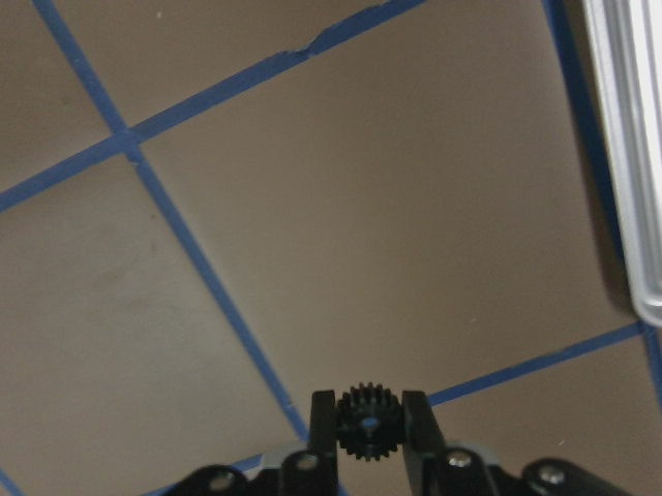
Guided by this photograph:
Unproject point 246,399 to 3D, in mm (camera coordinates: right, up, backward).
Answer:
(-61, -107, -339)

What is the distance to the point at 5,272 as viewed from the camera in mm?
310

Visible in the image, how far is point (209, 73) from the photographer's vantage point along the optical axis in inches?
10.31

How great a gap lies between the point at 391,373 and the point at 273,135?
175 millimetres

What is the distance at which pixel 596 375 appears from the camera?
323mm

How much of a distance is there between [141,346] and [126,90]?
167mm

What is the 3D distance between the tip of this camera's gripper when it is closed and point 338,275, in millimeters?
148

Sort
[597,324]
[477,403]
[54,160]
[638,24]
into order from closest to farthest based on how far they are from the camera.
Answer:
[638,24], [54,160], [597,324], [477,403]

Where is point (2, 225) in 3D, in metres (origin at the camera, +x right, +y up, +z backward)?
(-0.206, 0.014, -0.298)

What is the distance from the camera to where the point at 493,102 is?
10.34 inches

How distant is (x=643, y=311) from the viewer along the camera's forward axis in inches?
11.54

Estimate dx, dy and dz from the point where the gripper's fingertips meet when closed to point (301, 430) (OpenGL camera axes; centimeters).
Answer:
(-3.5, -7.4, -18.7)

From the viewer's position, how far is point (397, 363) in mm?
324

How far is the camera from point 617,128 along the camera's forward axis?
0.862ft

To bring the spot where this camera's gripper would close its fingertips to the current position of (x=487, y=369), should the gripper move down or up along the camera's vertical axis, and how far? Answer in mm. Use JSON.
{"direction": "down", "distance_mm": 24}

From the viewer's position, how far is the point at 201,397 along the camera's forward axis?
34.0cm

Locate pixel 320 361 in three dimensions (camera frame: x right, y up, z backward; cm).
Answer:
(-0.9, -7.7, -32.6)

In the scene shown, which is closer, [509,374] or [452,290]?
[452,290]

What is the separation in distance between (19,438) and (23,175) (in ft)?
0.683

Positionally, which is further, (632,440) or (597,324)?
(632,440)

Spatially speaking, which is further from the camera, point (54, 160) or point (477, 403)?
point (477, 403)

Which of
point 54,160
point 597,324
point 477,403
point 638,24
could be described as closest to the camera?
point 638,24

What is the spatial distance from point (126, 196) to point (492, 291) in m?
0.232

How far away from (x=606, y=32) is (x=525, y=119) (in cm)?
5.6

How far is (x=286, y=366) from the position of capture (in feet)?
1.077

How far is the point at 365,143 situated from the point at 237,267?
111 millimetres

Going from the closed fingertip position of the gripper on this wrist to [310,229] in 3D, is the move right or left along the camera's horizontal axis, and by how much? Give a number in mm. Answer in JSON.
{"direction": "left", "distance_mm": 25}
